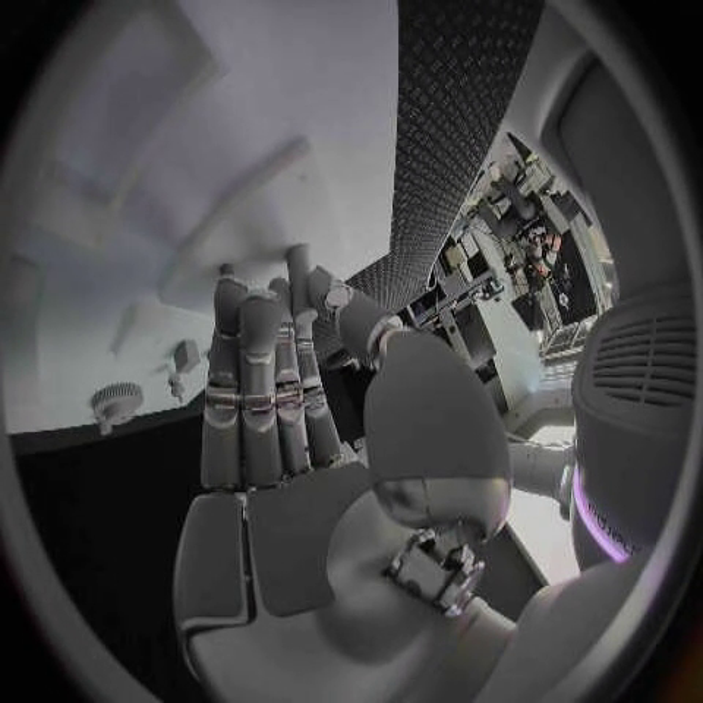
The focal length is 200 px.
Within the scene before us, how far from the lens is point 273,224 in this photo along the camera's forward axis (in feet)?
0.336

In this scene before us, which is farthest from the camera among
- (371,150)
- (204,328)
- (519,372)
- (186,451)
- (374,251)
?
(519,372)

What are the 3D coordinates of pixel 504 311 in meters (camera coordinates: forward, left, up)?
(2.579, -2.603, 0.512)

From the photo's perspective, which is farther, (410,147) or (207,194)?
(410,147)

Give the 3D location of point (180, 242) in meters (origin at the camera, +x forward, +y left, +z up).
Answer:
(0.074, 0.085, 0.045)

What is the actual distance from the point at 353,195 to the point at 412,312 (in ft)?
3.872

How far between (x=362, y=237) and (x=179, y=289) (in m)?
0.152

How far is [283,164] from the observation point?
75mm

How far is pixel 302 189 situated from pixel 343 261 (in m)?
0.099

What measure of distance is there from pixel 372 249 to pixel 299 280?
11.3cm

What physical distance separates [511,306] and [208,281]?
3.725 metres

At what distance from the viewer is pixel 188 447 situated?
1.184ft

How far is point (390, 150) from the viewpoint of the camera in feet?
0.312

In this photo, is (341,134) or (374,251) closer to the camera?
(341,134)

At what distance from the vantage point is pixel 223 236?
0.289 ft

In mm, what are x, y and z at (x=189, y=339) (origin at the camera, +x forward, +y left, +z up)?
(141, 139, 8)

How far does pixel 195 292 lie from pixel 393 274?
11.22 inches

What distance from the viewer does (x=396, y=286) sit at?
382 millimetres

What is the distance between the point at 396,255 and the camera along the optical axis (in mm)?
254

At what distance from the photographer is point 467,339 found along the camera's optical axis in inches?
46.29

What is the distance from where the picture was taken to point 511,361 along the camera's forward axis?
264.3 centimetres

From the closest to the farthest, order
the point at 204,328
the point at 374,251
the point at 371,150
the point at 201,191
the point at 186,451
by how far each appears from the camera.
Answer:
the point at 201,191 < the point at 371,150 < the point at 204,328 < the point at 374,251 < the point at 186,451

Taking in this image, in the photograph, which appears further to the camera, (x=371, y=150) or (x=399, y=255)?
(x=399, y=255)
